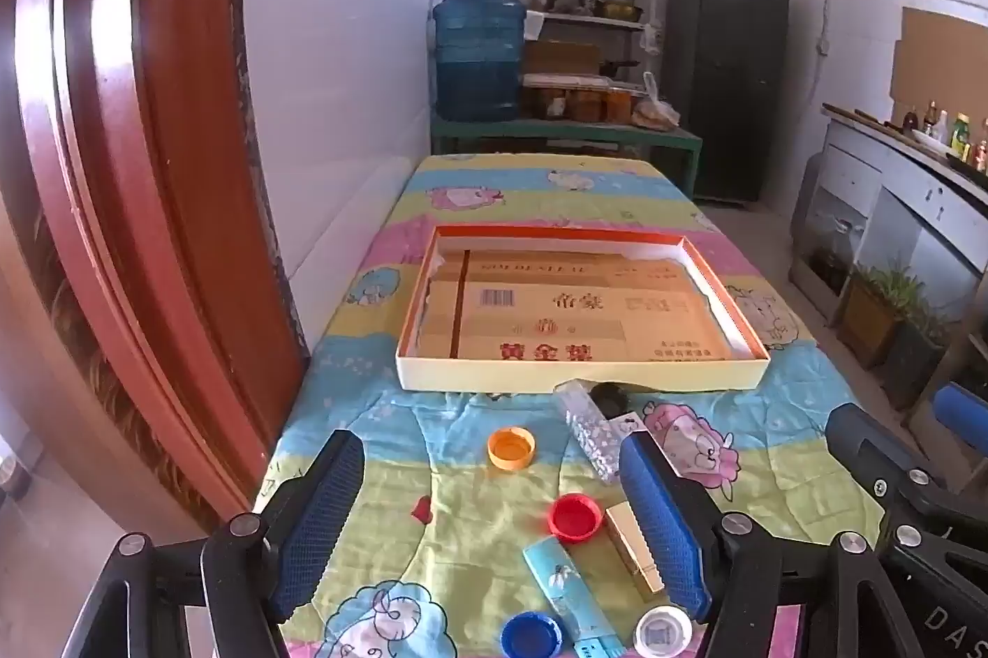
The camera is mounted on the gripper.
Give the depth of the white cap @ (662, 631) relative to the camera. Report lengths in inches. 6.9 in, roughly.
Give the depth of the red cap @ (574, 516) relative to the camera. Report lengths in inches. 9.4 in, roughly.
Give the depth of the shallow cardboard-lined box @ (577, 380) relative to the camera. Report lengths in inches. 12.4 in, roughly.
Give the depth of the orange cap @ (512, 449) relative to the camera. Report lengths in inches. 11.0 in, roughly.
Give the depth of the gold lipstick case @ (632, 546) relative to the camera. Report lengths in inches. 8.2 in, roughly.
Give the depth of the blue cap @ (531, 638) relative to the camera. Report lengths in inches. 7.0 in, roughly.
